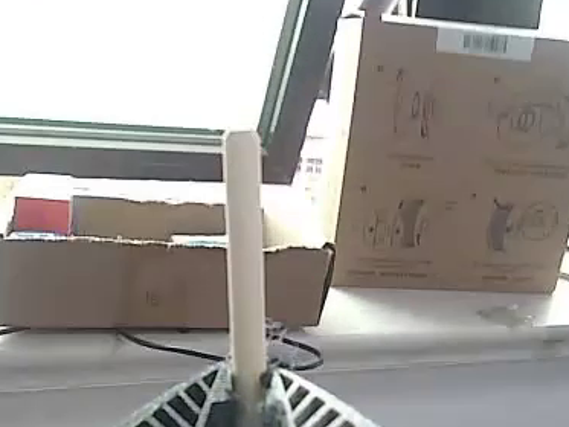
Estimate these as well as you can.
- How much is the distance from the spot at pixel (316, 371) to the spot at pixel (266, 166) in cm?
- The estimated distance from the spot at pixel (266, 166) to the spot at pixel (316, 371) is 40.5 cm.
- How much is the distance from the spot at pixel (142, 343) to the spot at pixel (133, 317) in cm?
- The estimated distance from the spot at pixel (133, 317) to the spot at pixel (142, 343) is 1.5 cm.
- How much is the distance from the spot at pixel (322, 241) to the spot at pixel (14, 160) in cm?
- The estimated distance from the spot at pixel (14, 160) to the spot at pixel (322, 241) is 44.6 cm.
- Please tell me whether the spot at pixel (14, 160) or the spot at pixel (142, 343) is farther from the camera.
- Between the spot at pixel (14, 160) and the spot at pixel (142, 343), the object deeper in the scene is the spot at pixel (14, 160).
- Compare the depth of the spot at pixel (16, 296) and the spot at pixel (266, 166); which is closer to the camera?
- Weighing the spot at pixel (16, 296) against the spot at pixel (266, 166) for camera distance, the nearer is the spot at pixel (16, 296).
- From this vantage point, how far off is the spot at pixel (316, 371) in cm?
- Along the camera's viewing axis, the spot at pixel (316, 371) is 43.3 cm out.
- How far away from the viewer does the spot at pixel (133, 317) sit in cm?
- The z-distance from the camera to the spot at pixel (133, 317) is 37.7 cm.
